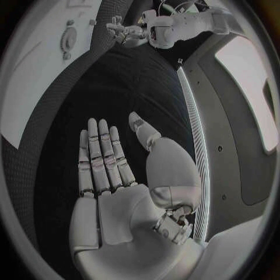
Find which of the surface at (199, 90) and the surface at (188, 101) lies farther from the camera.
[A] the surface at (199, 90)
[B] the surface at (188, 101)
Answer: [B] the surface at (188, 101)
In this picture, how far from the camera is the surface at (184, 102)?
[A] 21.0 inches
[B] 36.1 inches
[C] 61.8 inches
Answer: [C] 61.8 inches
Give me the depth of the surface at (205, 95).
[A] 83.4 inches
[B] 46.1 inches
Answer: [B] 46.1 inches
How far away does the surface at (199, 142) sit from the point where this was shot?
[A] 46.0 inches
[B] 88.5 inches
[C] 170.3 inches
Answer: [A] 46.0 inches
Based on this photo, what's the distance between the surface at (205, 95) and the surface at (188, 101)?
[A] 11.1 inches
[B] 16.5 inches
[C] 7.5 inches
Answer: [B] 16.5 inches
